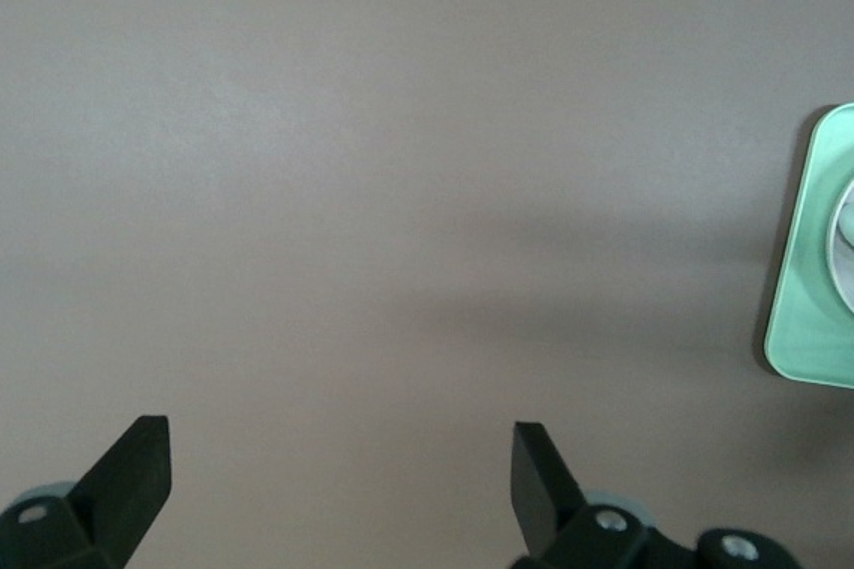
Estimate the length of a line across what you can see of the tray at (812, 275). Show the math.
True size: about 23.4 cm
Opposite edges: (808, 140), (808, 382)
Size in the image = 382 - 140 = 242 px
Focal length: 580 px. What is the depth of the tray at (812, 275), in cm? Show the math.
Distance from the camera = focal length * true size / size in the image = 580 * 23.4 / 242 = 56.1 cm
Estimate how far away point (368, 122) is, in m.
0.551
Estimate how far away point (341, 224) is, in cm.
56.2
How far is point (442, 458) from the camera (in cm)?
58.5
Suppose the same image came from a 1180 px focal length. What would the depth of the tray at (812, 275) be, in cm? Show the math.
Distance from the camera = focal length * true size / size in the image = 1180 * 23.4 / 242 = 114.1 cm
